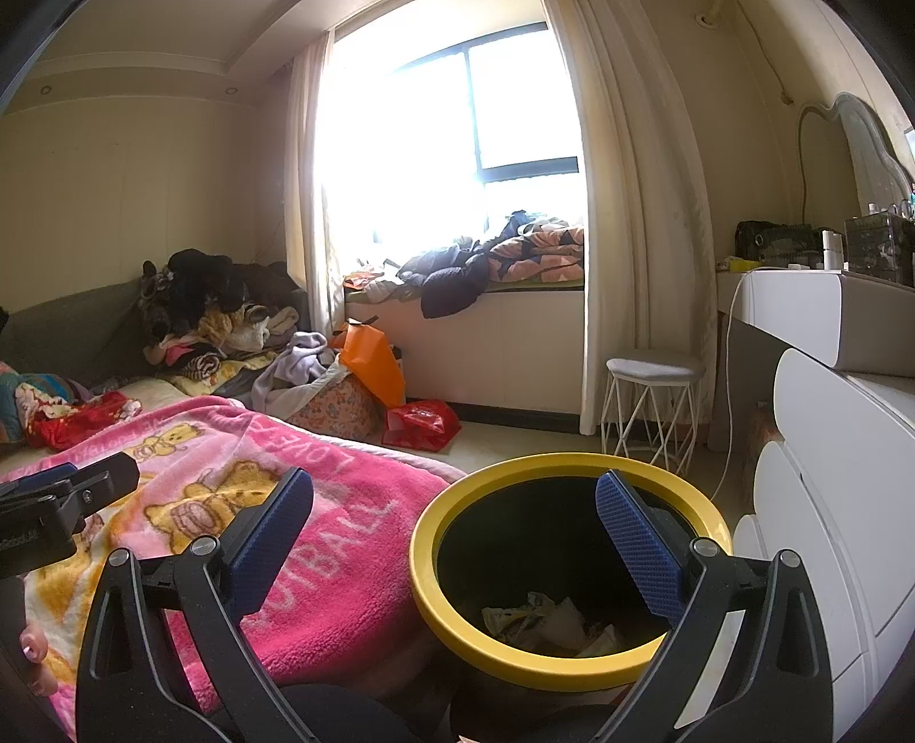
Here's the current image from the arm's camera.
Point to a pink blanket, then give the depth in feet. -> (343, 549), 0.9 ft
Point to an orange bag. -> (372, 360)
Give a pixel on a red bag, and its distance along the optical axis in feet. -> (424, 423), 5.1 ft
